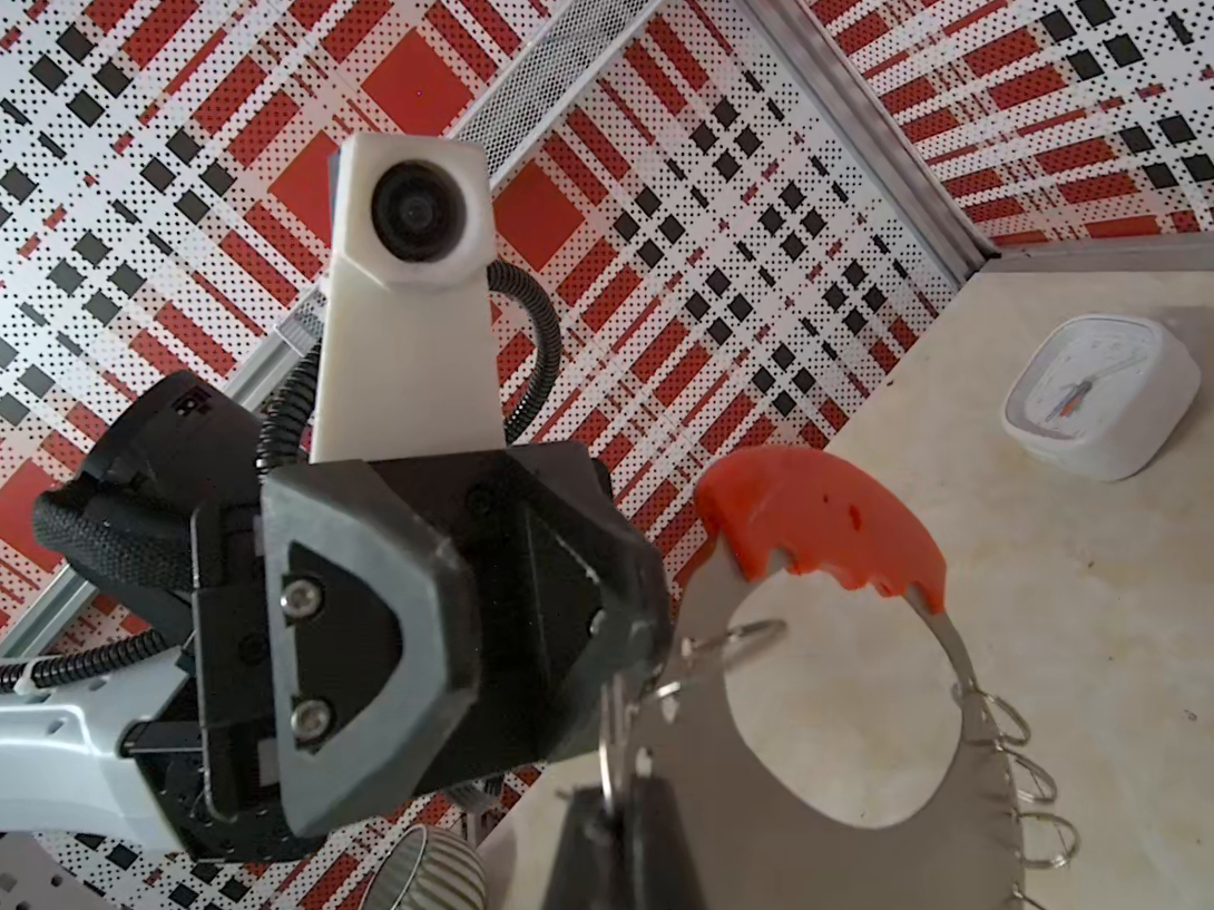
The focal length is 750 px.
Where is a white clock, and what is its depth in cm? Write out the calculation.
Pixel: (1109, 383)
Edge pixels: (1039, 350), (1167, 437)
Size in pixels = sqrt((1167 - 1039)^2 + (437 - 350)^2) = 155 px
Real size ≈ 9.2 cm
Distance = focal length * real size / size in pixels = 750 * 9.2 / 155 = 44.5 cm
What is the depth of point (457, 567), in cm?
10.3
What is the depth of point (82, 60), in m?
0.606
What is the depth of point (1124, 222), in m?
0.620
